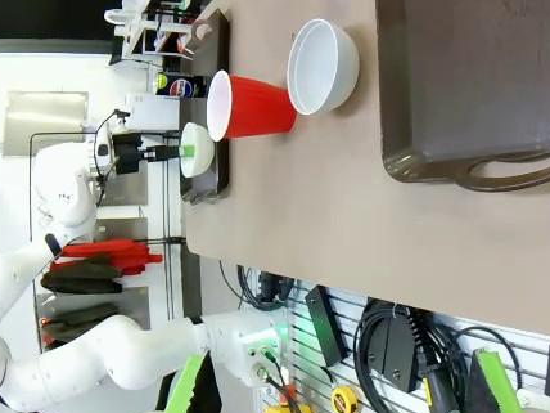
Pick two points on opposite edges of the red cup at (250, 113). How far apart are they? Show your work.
Actual size ≈ 7.6 cm
Edge pixels: (246, 79), (253, 134)
Size in the image = sqrt((253 - 246)^2 + (134 - 79)^2) = 55 px
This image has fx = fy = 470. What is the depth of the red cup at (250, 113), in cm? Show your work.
Distance from the camera = focal length * actual size / size in the image = 470 * 7.6 / 55 = 64.9 cm
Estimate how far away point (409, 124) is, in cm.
44.9
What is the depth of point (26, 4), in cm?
390.3
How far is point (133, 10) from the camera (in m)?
3.142
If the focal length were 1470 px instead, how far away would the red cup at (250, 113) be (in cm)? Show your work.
Distance from the camera = focal length * actual size / size in the image = 1470 * 7.6 / 55 = 203.1 cm
